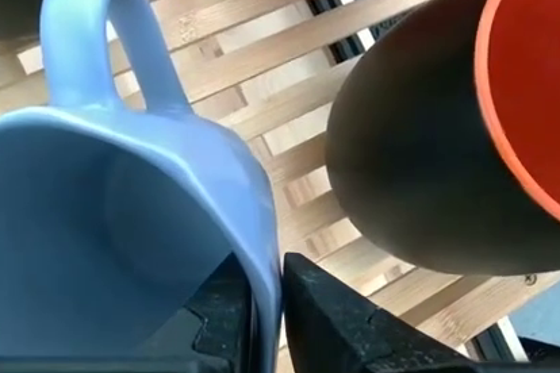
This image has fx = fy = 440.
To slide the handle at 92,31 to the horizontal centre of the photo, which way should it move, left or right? Right
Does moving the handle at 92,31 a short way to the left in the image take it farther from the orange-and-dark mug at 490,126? Yes
